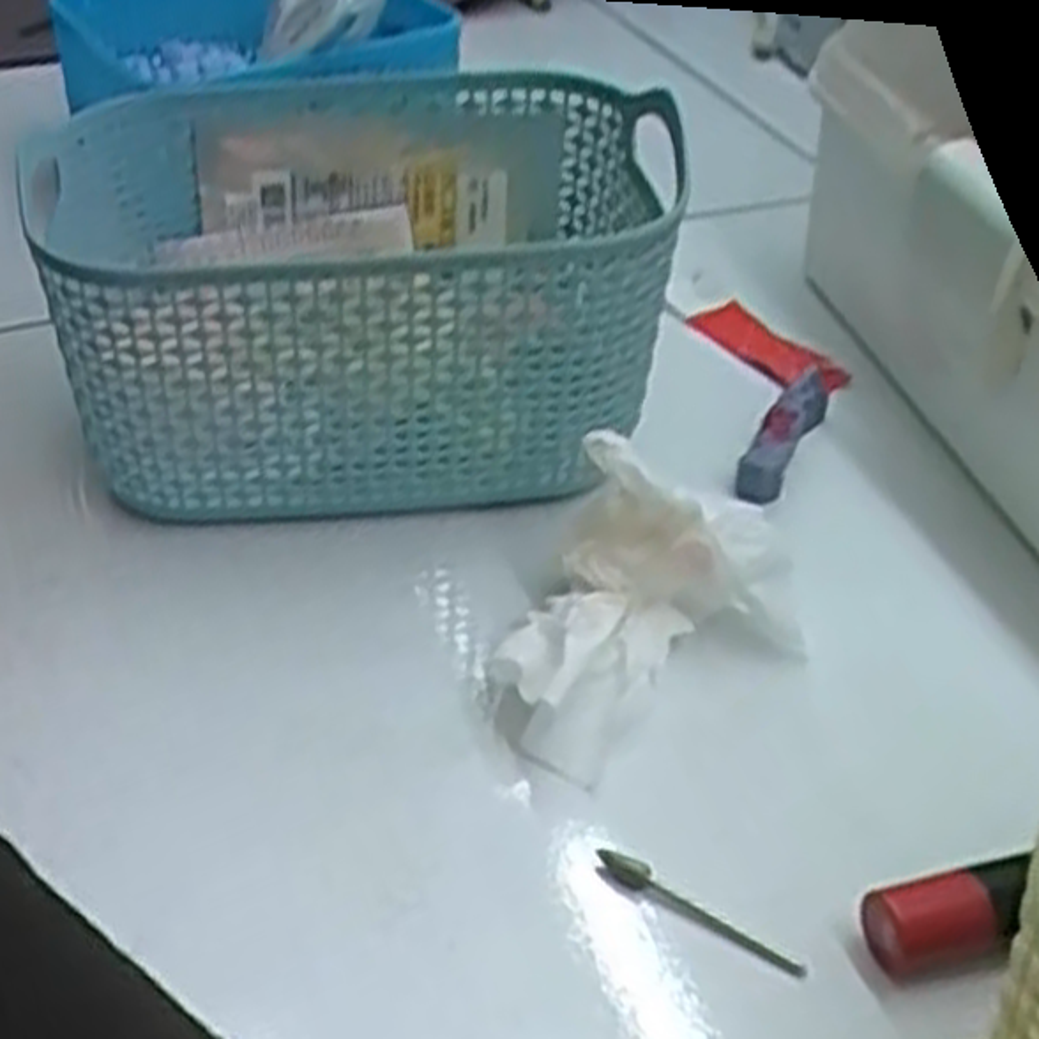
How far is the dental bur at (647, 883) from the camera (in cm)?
28.2
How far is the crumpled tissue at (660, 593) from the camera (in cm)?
32.3
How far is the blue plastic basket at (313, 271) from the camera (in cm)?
40.7
